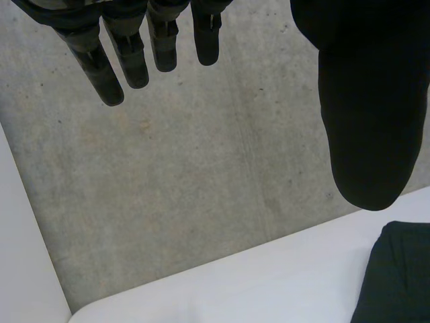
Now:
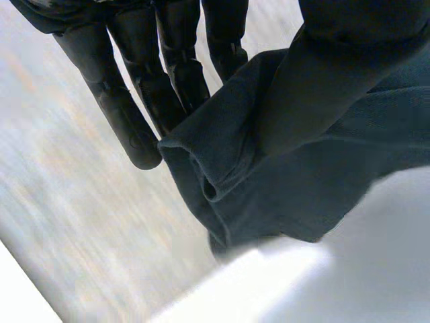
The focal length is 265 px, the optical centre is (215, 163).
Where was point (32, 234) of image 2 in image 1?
[49, 189]
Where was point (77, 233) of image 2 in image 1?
[86, 200]
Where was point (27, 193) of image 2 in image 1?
[56, 155]
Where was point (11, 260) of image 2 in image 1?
[27, 204]
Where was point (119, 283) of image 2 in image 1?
[106, 249]
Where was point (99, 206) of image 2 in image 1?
[110, 184]
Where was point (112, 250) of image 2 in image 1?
[110, 222]
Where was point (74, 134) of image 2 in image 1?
[109, 121]
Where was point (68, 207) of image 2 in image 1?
[85, 177]
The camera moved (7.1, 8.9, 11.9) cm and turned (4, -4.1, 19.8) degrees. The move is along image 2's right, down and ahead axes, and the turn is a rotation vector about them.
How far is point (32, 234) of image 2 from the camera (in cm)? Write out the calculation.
In image 1: (49, 189)
Lens distortion: small
Without the rotation = (49, 189) rotated by (-4, 4.1, -19.8) degrees = (93, 257)
Shift in x = 93 - 32 = 61 px
Pixels from centre = 93 - 215 = -122 px
Depth = (focal length * move right - pixels from centre * move ahead) / shift = (265 * 7.1 - (-122) * 11.9) / 61 = (1881.5 - (-1451.8)) / 61 = 3333.3 / 61 = 54.6 cm
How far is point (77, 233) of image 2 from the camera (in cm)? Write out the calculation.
In image 1: (86, 200)
Lens distortion: small
Without the rotation = (86, 200) rotated by (-4, 4.1, -19.8) degrees = (129, 255)
Shift in x = 129 - 77 = 52 px
Pixels from centre = 129 - 215 = -86 px
Depth = (focal length * move right - pixels from centre * move ahead) / shift = (265 * 7.1 - (-86) * 11.9) / 52 = (1881.5 - (-1023.4)) / 52 = 2904.9 / 52 = 55.9 cm
